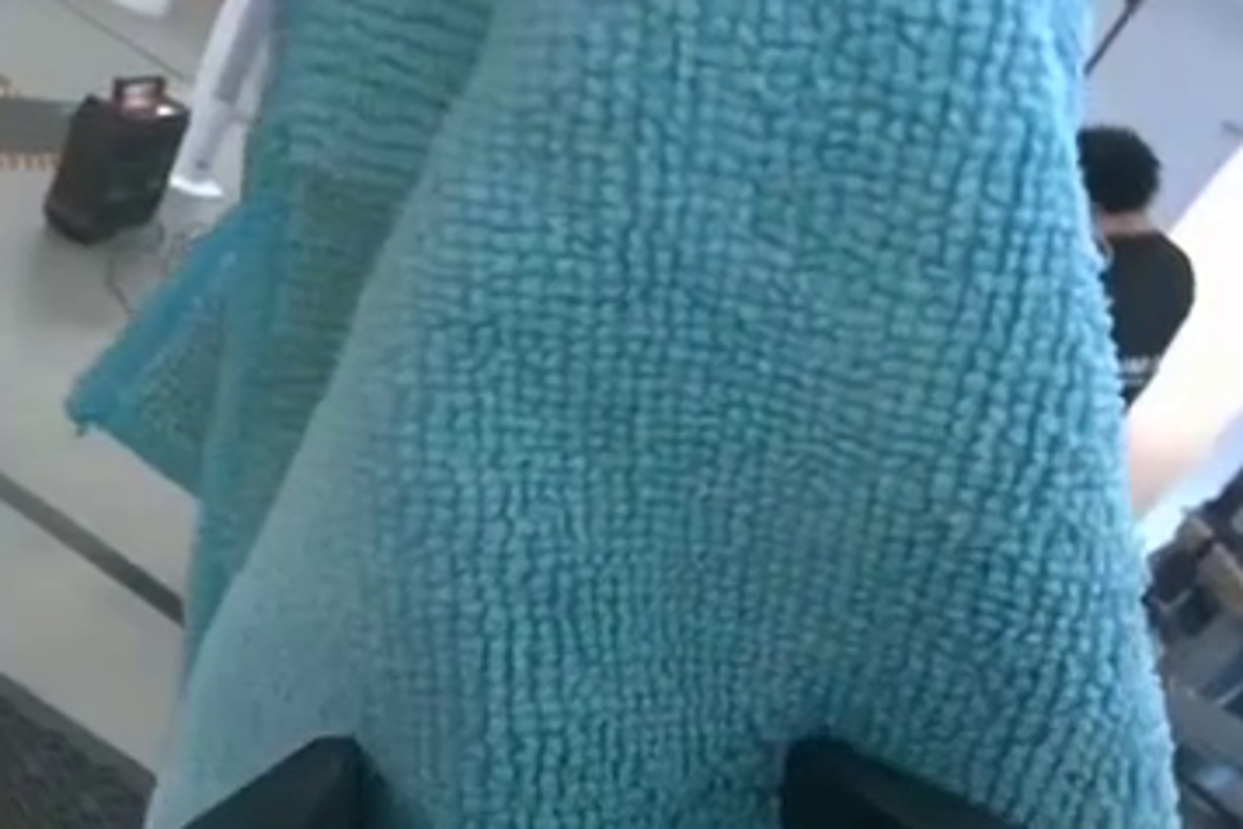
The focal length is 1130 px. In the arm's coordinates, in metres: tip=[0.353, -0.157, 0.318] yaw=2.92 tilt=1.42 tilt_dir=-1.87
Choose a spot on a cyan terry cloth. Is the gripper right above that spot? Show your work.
Cyan terry cloth: at (614, 374)
Going straight down, the gripper lands at: (577, 776)
Gap right in the image ≈ -0.017 m (measured in the arm's xy plane; from this camera angle, the point appears right of the landing spot)
Gap up in the image ≈ 0.005 m
Image right, in the arm's axes = (cos(yaw), sin(yaw)) = (cos(2.92), sin(2.92)) = (-0.976, 0.220)
Image up, in the arm's axes = (-sin(yaw), cos(yaw)) = (-0.220, -0.976)
Move = gap right · image right + gap up · image up = -0.017 · (-0.976, 0.220) + 0.005 · (-0.220, -0.976) = (0.015, -0.009) m
Goal = tip + move = (0.353, -0.157) + (0.015, -0.009) = (0.368, -0.166) m
Length of the move = √(0.015² + (-0.009)²) = 0.017 m
Lined up (within 0.02 m)? 0.017 < 0.02, so yes
